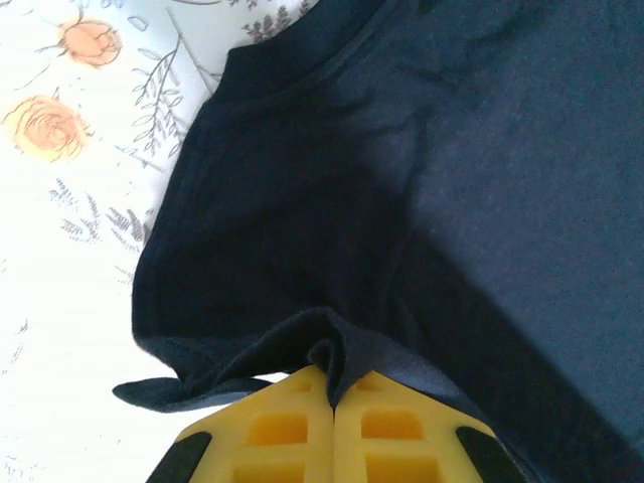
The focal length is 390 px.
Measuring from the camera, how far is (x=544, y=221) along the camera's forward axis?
0.283m

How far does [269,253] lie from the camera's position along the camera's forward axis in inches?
8.26

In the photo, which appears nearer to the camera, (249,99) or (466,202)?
(249,99)

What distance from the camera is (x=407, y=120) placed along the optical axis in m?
0.218

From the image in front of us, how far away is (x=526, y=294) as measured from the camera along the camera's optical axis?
0.965 ft

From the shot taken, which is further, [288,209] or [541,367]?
[541,367]

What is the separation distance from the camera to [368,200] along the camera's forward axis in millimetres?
223

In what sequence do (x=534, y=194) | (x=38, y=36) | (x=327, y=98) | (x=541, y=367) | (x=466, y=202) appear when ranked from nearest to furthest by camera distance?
(x=38, y=36), (x=327, y=98), (x=466, y=202), (x=534, y=194), (x=541, y=367)

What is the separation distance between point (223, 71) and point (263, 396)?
15.2cm

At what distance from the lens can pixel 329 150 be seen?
8.13 inches

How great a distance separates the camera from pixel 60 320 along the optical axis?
0.587ft

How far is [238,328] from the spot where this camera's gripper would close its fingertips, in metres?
0.124

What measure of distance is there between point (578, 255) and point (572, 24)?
16.6 cm

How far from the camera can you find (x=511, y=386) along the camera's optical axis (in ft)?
1.029

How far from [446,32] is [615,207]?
0.210m

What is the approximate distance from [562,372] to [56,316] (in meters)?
0.374

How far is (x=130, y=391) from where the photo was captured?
183 millimetres

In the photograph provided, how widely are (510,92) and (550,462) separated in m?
0.334

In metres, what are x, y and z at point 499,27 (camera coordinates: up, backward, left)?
(0.124, -0.225, -0.101)

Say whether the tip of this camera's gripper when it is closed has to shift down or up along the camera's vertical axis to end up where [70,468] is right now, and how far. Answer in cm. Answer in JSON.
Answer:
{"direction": "down", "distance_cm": 8.1}

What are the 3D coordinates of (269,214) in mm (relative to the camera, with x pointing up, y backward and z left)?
(14, -203, 29)

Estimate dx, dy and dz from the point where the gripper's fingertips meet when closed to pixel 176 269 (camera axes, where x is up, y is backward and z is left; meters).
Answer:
(0.021, -0.100, 0.075)

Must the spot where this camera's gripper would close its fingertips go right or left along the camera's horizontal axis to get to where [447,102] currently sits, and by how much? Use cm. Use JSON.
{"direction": "right", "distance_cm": 6.8}

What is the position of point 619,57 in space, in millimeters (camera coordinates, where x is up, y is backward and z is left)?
(127, -268, -203)

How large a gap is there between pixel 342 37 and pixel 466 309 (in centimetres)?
19.2

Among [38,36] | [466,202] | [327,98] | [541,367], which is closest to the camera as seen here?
[38,36]

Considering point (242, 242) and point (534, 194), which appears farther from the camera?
point (534, 194)
